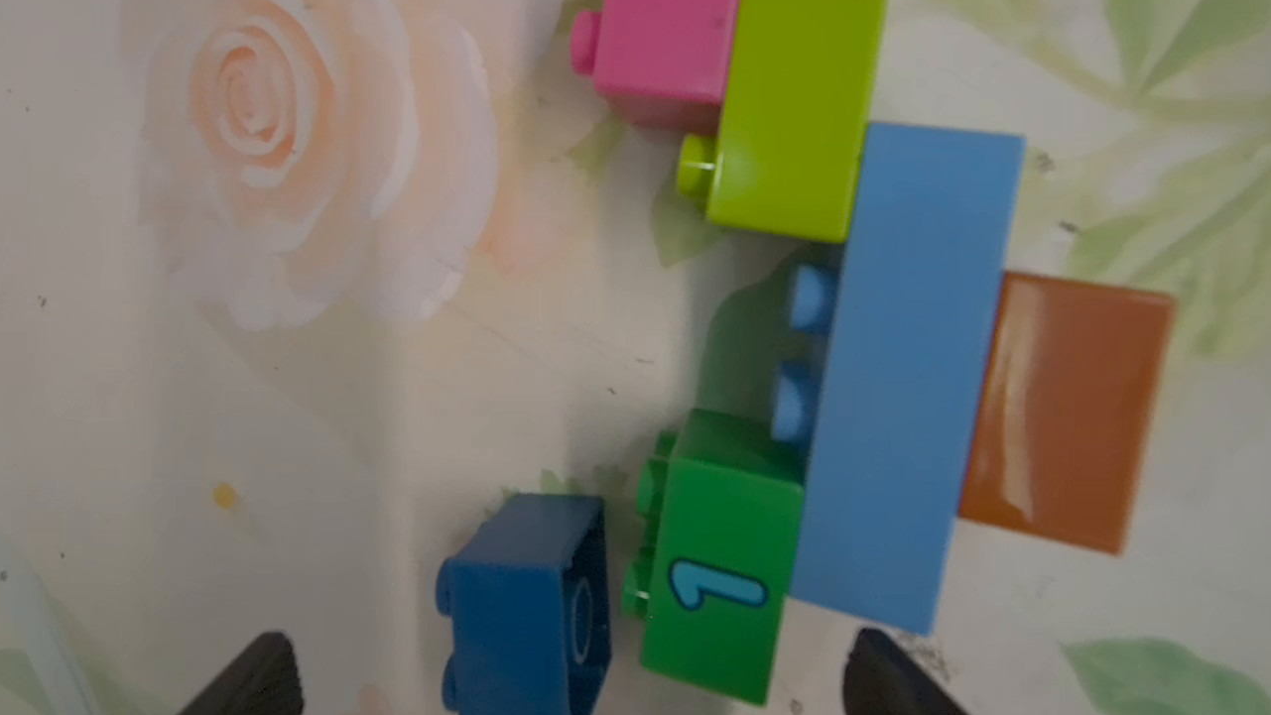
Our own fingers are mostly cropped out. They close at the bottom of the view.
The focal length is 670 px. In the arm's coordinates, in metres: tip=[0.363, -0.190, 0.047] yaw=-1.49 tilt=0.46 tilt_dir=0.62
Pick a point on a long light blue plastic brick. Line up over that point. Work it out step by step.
Long light blue plastic brick: at (919, 286)
Going straight down, the gripper lands at: (631, 542)
Error right in the picture ≈ 0.045 m
Error up in the picture ≈ 0.052 m
Picture right, in the arm's axes = (cos(yaw), sin(yaw)) = (cos(-1.49), sin(-1.49)) = (0.081, -0.997)
Picture up, in the arm's axes = (-sin(yaw), cos(yaw)) = (0.997, 0.081)
Move = error right * picture right + error up * picture up = 0.045 * (0.081, -0.997) + 0.052 * (0.997, 0.081) = (0.055, -0.041) m
Goal = tip + move = (0.363, -0.190) + (0.055, -0.041) = (0.418, -0.231) m
Length of the move = sqrt(0.055^2 + (-0.041)^2) = 0.069 m
Lined up already (within 0.02 m)? 0.069 >= 0.02, so no
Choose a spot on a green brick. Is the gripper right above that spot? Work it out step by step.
Green brick: at (720, 484)
Going straight down, the gripper lands at: (631, 542)
Error right in the picture ≈ 0.019 m
Error up in the picture ≈ 0.023 m
Picture right, in the arm's axes = (cos(yaw), sin(yaw)) = (cos(-1.49), sin(-1.49)) = (0.081, -0.997)
Picture up, in the arm's axes = (-sin(yaw), cos(yaw)) = (0.997, 0.081)
Move = error right * picture right + error up * picture up = 0.019 * (0.081, -0.997) + 0.023 * (0.997, 0.081) = (0.024, -0.017) m
Goal = tip + move = (0.363, -0.190) + (0.024, -0.017) = (0.387, -0.207) m
Length of the move = sqrt(0.024^2 + (-0.017)^2) = 0.029 m
Lined up (within 0.02 m)? 0.029 >= 0.02, so no
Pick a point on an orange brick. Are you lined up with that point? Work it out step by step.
Orange brick: at (1071, 385)
Going straight down, the gripper lands at: (631, 542)
Error right in the picture ≈ 0.064 m
Error up in the picture ≈ 0.040 m
Picture right, in the arm's axes = (cos(yaw), sin(yaw)) = (cos(-1.49), sin(-1.49)) = (0.081, -0.997)
Picture up, in the arm's axes = (-sin(yaw), cos(yaw)) = (0.997, 0.081)
Move = error right * picture right + error up * picture up = 0.064 * (0.081, -0.997) + 0.040 * (0.997, 0.081) = (0.045, -0.061) m
Goal = tip + move = (0.363, -0.190) + (0.045, -0.061) = (0.408, -0.251) m
Length of the move = sqrt(0.045^2 + (-0.061)^2) = 0.076 m
Lined up (within 0.02 m)? 0.076 >= 0.02, so no
